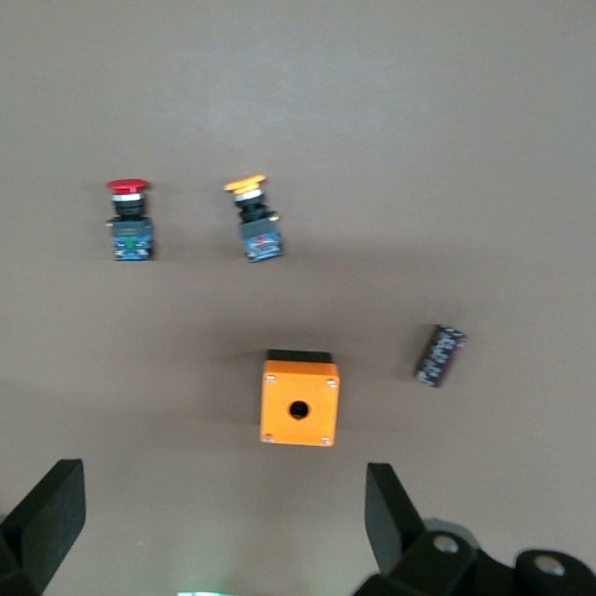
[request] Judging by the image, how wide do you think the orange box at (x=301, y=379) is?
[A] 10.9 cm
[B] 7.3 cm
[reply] B
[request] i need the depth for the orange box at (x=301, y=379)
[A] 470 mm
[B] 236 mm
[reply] A
